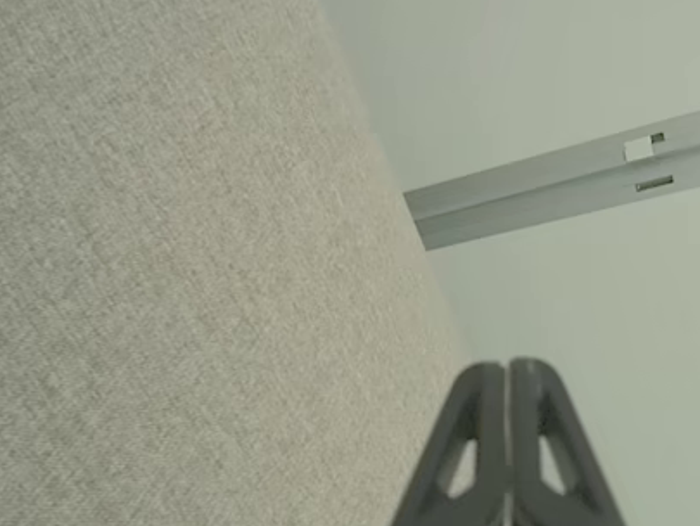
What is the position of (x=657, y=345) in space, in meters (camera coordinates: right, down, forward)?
(0.315, 0.082, 0.819)

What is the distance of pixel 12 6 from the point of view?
0.223 meters

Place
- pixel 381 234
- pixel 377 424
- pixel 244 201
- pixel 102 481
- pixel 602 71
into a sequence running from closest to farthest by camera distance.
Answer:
pixel 102 481 < pixel 244 201 < pixel 377 424 < pixel 381 234 < pixel 602 71

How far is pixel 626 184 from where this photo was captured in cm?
75.5

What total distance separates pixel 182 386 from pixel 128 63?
94 mm

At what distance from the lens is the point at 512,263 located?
0.836 meters

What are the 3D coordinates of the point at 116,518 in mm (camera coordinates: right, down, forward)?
(-56, 62, 209)

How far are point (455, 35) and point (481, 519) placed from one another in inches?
27.79

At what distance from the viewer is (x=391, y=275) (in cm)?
39.7

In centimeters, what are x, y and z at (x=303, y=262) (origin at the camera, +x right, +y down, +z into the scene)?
(-1.6, 0.0, 31.9)

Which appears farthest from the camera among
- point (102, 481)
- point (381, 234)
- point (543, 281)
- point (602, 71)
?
point (543, 281)

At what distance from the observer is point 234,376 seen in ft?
0.865

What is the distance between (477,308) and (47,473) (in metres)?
0.704

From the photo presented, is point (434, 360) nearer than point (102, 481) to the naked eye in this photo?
No

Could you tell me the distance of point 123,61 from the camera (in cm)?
25.5

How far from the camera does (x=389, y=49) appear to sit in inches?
30.11

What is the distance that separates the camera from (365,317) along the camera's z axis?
14.06 inches

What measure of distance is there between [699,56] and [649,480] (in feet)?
1.562

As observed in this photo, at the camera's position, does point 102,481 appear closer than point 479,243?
Yes

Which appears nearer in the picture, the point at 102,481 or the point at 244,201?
the point at 102,481

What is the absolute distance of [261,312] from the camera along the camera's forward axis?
286mm

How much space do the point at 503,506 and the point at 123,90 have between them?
0.656 ft

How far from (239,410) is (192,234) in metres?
0.055
